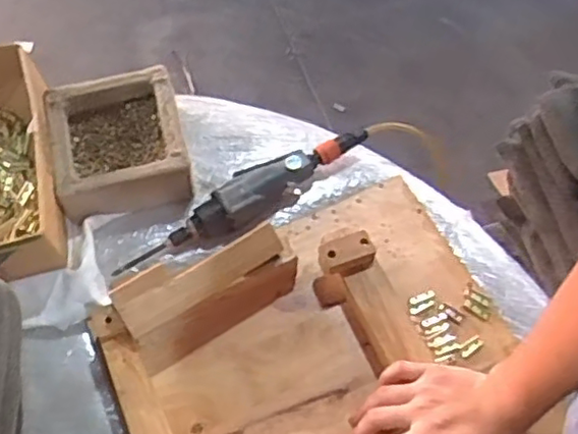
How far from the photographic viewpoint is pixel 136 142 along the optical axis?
2.826ft

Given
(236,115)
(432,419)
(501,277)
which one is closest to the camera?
(432,419)

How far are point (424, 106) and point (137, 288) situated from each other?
1488 millimetres

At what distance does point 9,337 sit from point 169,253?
0.251 m

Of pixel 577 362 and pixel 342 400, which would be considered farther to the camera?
pixel 342 400

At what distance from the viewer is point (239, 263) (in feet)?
2.384

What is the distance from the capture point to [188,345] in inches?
29.82

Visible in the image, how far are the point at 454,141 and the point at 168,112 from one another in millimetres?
1260

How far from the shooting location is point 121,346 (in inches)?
27.49

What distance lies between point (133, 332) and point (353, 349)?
243 millimetres

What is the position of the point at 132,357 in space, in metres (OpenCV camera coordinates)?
(-0.166, 0.149, 0.694)

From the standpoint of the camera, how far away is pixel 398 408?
2.148 ft

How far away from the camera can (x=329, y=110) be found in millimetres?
1969

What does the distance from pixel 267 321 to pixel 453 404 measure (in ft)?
0.733

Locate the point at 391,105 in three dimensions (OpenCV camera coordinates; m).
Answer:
(0.303, -0.333, 1.983)

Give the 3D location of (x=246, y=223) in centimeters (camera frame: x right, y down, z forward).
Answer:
(-5.3, 0.8, 82.3)

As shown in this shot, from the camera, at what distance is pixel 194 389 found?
28.53 inches

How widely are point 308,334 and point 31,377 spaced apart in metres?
0.322

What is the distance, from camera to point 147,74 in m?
0.851

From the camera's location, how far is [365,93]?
6.415ft

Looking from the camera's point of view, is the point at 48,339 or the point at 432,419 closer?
the point at 432,419

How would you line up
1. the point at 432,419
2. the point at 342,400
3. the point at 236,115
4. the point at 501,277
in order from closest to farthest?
the point at 432,419 → the point at 342,400 → the point at 501,277 → the point at 236,115
